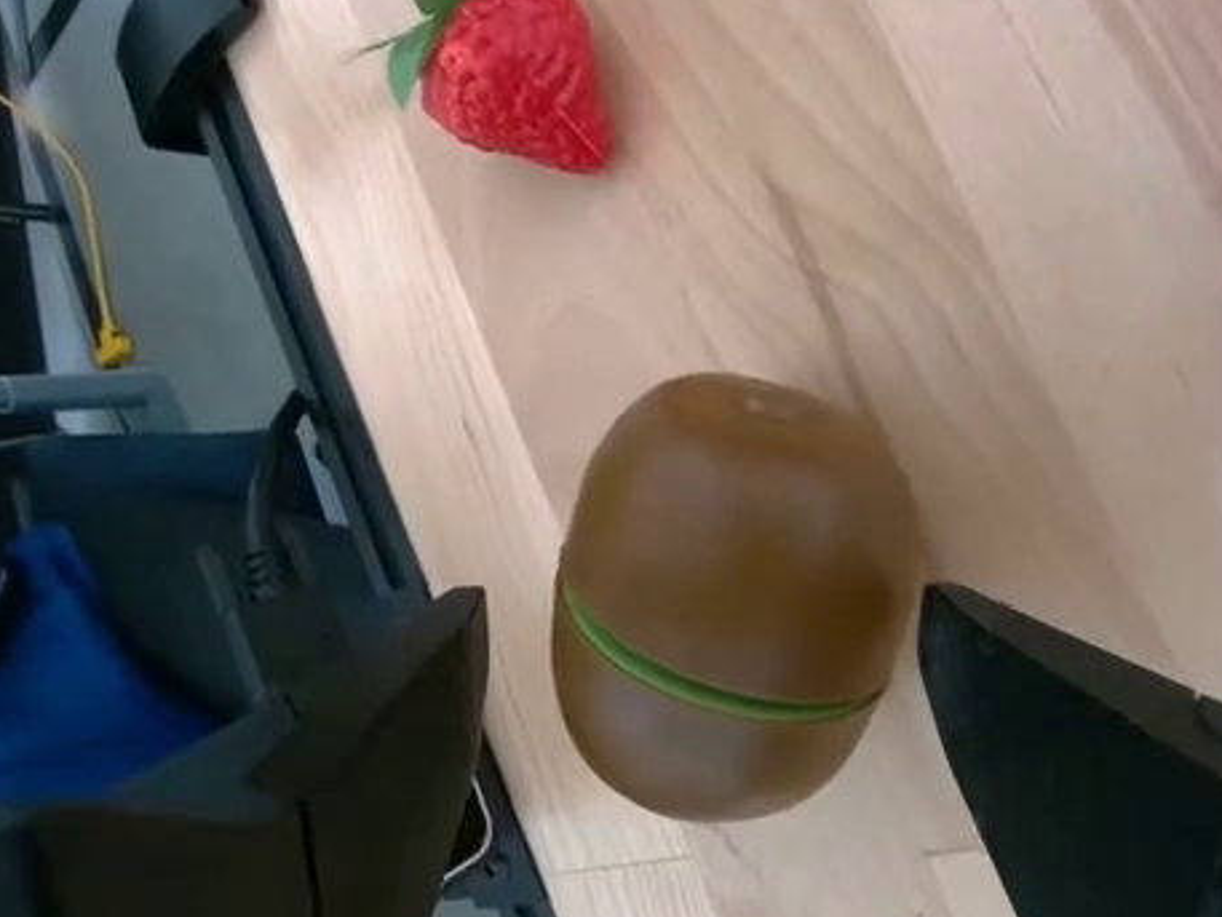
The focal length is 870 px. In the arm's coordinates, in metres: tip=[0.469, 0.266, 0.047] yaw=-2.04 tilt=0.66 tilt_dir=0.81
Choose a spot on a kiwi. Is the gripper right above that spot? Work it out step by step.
Kiwi: at (736, 592)
Spot straight below the gripper: (701, 620)
Offset right in the image ≈ 0.003 m
Offset up in the image ≈ 0.003 m
Image right, in the arm's axes = (cos(yaw), sin(yaw)) = (cos(-2.04), sin(-2.04)) = (-0.452, -0.892)
Image up, in the arm's axes = (-sin(yaw), cos(yaw)) = (0.892, -0.452)
Move = offset right × image right + offset up × image up = 0.003 × (-0.452, -0.892) + 0.003 × (0.892, -0.452) = (0.001, -0.004) m
Target = tip + move = (0.469, 0.266) + (0.001, -0.004) = (0.470, 0.262) m
Distance to move = √(0.001² + (-0.004)²) = 0.004 m
Lined up (within 0.02 m)? 0.004 < 0.02, so yes
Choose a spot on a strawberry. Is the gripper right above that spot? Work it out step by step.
Strawberry: at (517, 68)
Spot straight below the gripper: (701, 620)
Offset right in the image ≈ -0.049 m
Offset up in the image ≈ 0.076 m
Image right, in the arm's axes = (cos(yaw), sin(yaw)) = (cos(-2.04), sin(-2.04)) = (-0.452, -0.892)
Image up, in the arm's axes = (-sin(yaw), cos(yaw)) = (0.892, -0.452)
Move = offset right × image right + offset up × image up = -0.049 × (-0.452, -0.892) + 0.076 × (0.892, -0.452) = (0.090, 0.009) m
Target = tip + move = (0.469, 0.266) + (0.090, 0.009) = (0.559, 0.275) m
Distance to move = √(0.090² + 0.009²) = 0.090 m
Lined up (within 0.02 m)? 0.090 ≥ 0.02, so no
